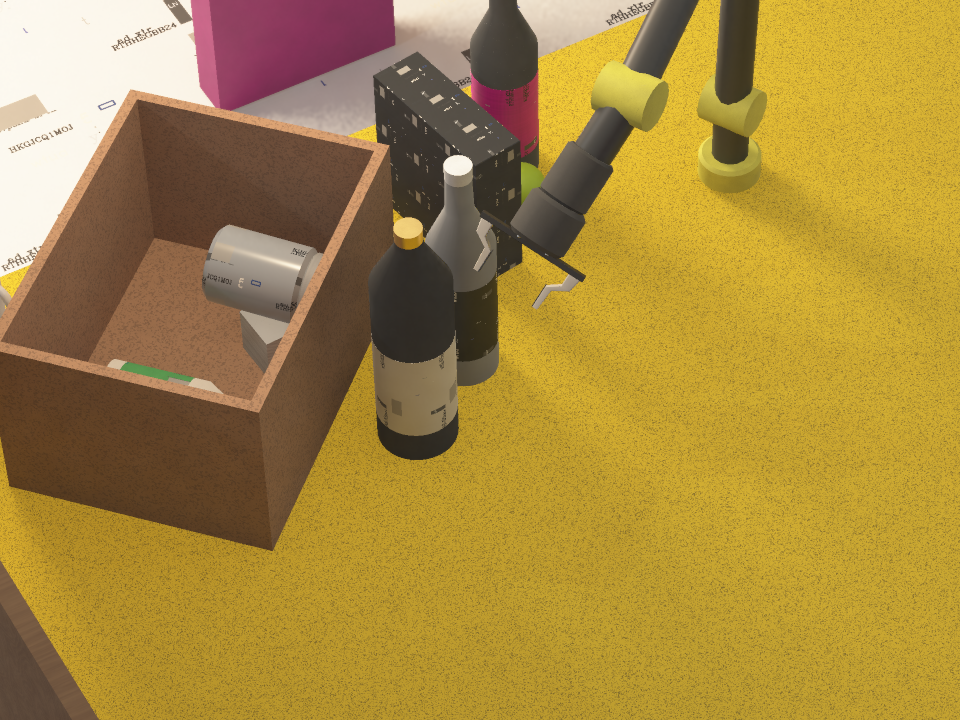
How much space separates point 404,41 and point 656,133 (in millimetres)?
1554

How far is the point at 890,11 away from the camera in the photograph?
13.926 ft

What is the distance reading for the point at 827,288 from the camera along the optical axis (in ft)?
12.93

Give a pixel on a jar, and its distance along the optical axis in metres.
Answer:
[258,272], 3.780 metres

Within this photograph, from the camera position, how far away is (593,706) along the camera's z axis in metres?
3.56

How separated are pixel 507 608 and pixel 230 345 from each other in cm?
47.9

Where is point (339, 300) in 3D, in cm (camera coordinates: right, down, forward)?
(-14.9, -6.3, 373.7)

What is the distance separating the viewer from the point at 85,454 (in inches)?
145.05

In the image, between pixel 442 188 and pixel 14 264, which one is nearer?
pixel 442 188

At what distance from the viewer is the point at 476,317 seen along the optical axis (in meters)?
3.78

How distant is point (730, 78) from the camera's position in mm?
3930

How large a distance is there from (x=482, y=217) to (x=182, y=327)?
471 mm

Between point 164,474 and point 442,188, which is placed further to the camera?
point 442,188

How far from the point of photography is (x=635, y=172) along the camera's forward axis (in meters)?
4.07

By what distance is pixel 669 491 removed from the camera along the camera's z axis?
12.293ft

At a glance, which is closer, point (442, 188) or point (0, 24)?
point (442, 188)

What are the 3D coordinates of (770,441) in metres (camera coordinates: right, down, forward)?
(0.312, 0.087, 3.791)

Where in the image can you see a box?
(440, 132)

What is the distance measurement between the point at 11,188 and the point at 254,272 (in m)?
1.70
